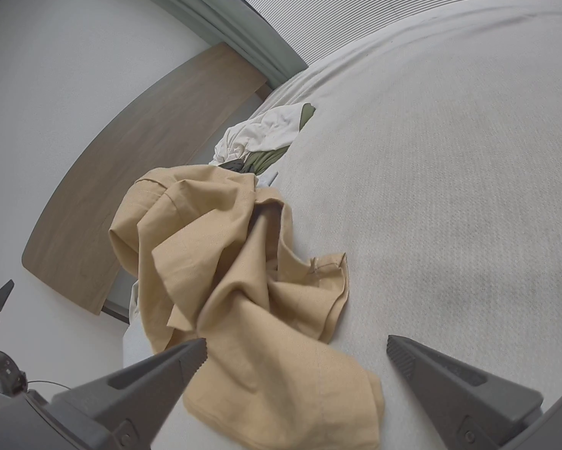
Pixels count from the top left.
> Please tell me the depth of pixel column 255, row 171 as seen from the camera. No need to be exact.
It's roughly 0.36m from the lens.
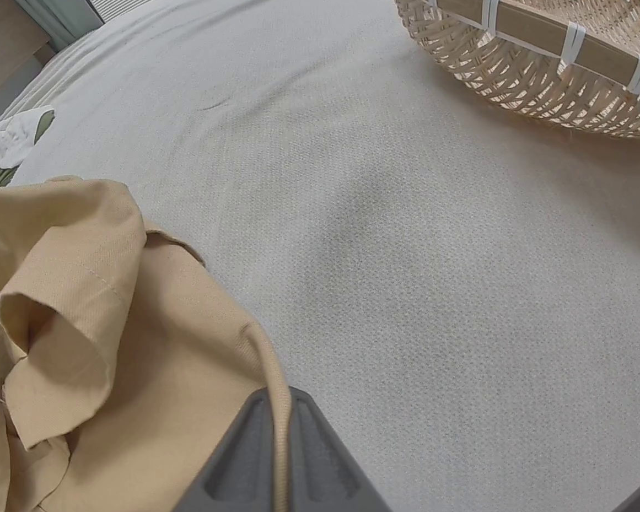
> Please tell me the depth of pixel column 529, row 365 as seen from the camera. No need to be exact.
It's roughly 0.10m from the lens.
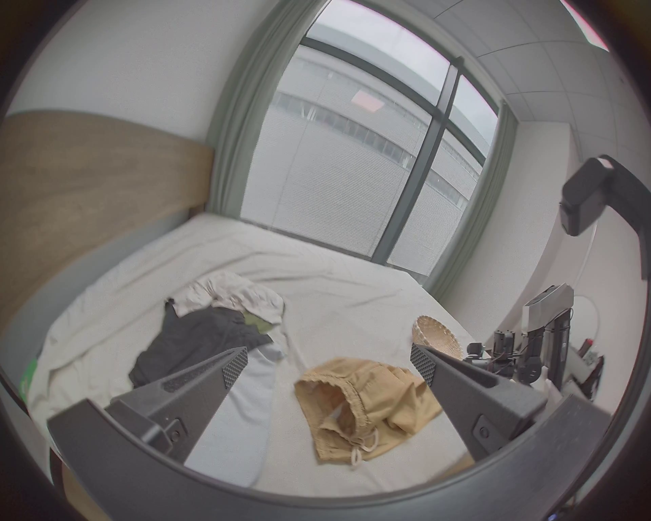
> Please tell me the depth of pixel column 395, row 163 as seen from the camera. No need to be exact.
It's roughly 1.38m from the lens.
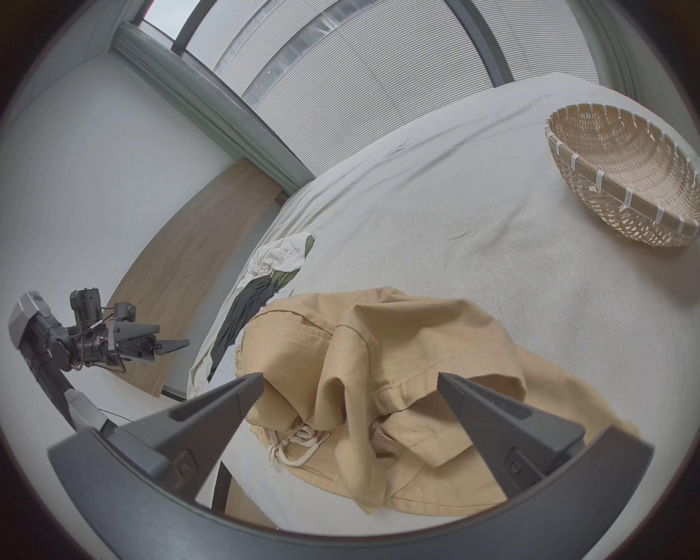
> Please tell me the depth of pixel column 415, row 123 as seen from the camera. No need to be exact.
It's roughly 0.72m from the lens.
